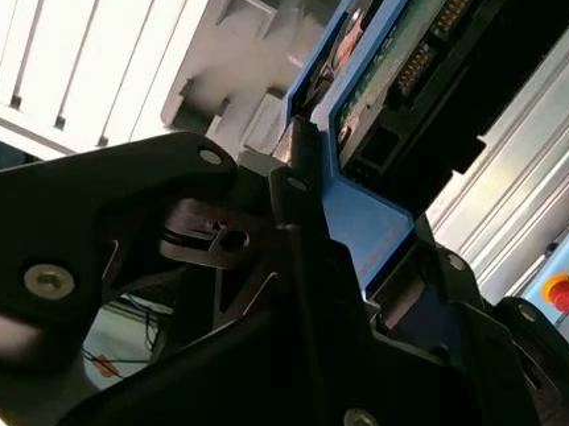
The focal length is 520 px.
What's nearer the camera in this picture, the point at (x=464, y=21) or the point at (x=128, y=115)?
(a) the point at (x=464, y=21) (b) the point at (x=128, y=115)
a
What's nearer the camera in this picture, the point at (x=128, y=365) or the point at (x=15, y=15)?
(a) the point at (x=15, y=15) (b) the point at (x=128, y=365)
a
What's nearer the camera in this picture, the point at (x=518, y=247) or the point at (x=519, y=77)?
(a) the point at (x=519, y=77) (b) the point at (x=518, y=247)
a
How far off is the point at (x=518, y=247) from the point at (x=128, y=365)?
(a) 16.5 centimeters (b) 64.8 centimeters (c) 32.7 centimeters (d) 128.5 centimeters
d
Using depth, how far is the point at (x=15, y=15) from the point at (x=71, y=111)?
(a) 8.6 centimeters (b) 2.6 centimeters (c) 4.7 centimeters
a
